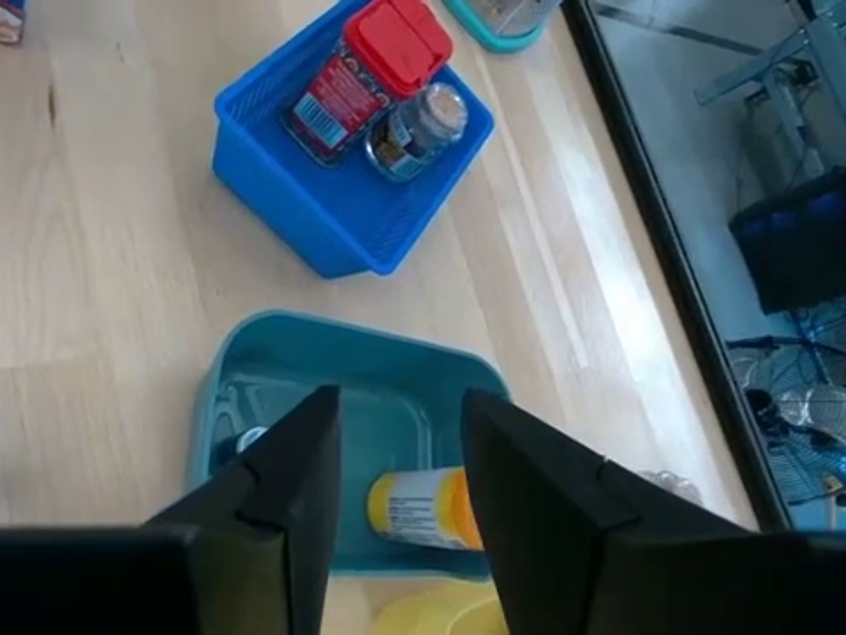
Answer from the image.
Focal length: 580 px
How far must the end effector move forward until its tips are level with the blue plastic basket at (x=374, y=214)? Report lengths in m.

0.257 m in the pointing direction.

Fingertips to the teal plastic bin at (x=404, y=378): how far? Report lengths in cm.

My estimate: 19.3 cm.

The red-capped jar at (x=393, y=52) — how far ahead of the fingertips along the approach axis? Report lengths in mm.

The red-capped jar at (x=393, y=52) is 214 mm ahead.

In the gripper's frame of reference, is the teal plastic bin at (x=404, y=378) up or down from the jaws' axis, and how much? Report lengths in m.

Move the gripper 0.081 m down.

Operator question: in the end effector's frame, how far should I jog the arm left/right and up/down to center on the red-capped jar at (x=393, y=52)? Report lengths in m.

Go 0.009 m right and 0.078 m up.

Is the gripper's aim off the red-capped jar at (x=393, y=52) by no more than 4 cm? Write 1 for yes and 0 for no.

0

